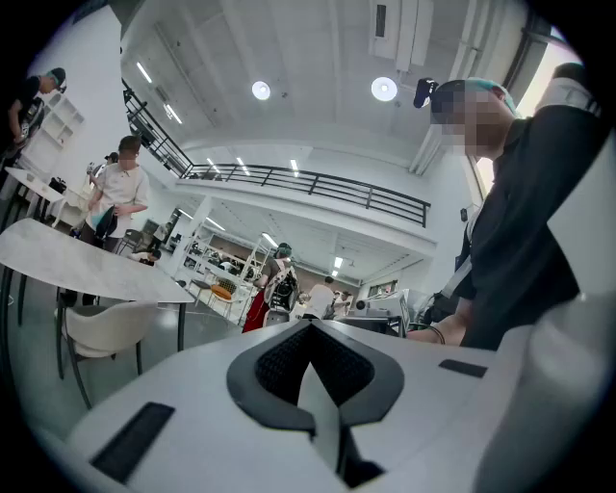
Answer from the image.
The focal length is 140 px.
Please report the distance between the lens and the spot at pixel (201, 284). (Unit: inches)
Depth: 92.5 inches.
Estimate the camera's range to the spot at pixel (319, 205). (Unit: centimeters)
Depth: 271.5 centimeters.
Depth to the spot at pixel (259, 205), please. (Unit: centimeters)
Maybe 298.4 centimeters.
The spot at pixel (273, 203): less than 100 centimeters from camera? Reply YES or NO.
NO
